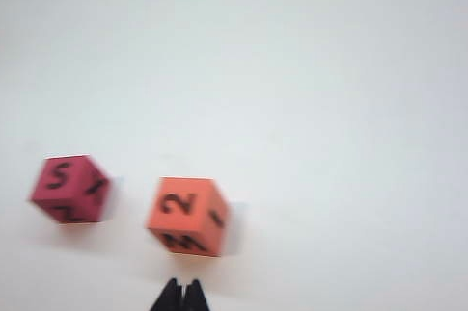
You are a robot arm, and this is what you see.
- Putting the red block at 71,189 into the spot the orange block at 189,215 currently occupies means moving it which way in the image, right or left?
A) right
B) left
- A)
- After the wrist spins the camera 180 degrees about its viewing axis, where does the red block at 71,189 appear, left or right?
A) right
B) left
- A)
